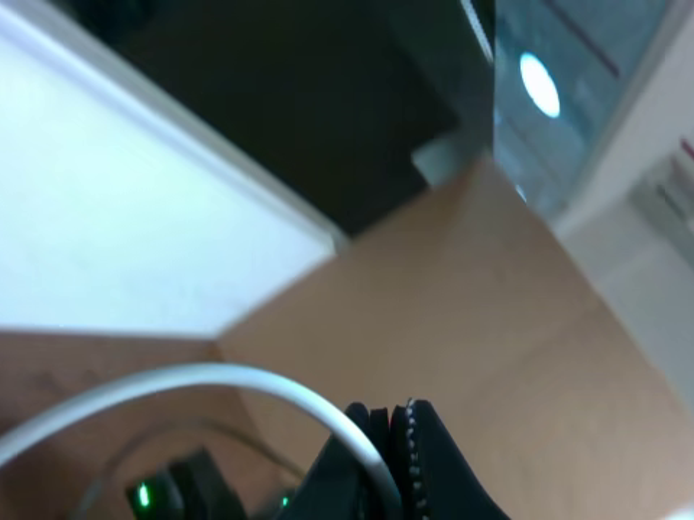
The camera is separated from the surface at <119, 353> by 83 centimeters.
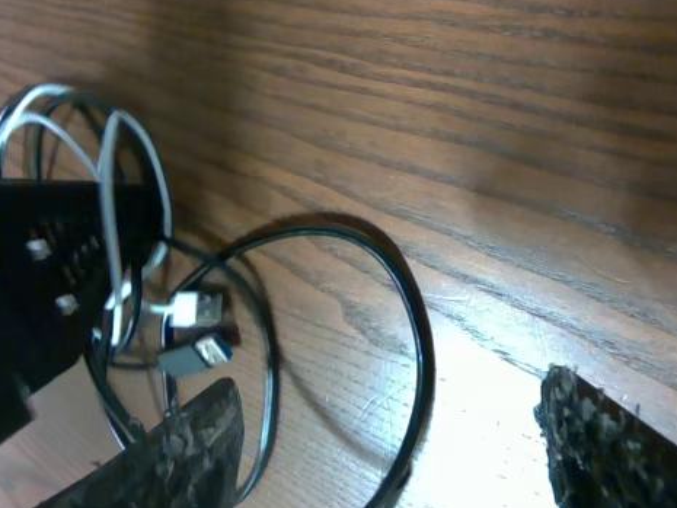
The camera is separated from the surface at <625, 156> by 12 centimeters.
